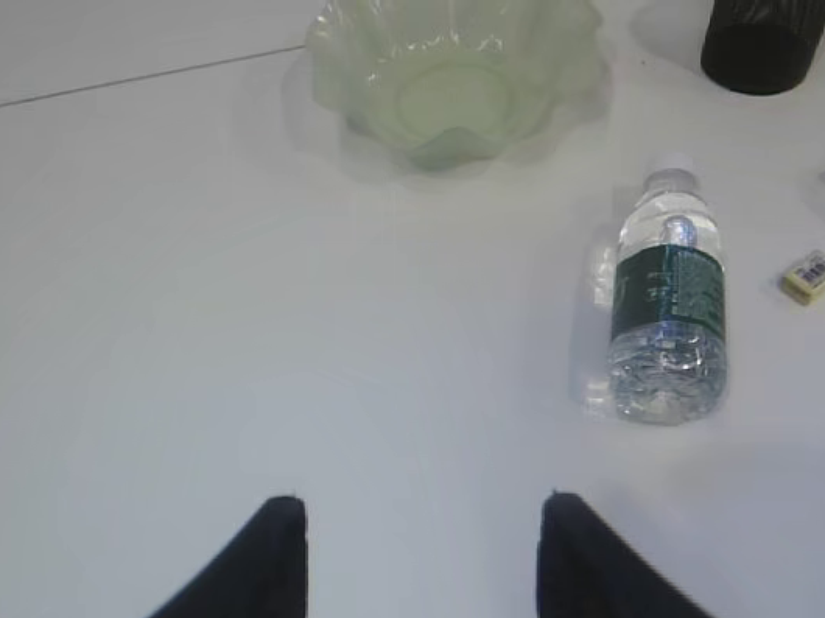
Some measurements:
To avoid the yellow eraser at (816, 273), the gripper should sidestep left.
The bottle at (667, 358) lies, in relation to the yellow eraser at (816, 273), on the left side of it in the image.
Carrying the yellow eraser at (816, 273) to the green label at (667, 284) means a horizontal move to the left in the frame.
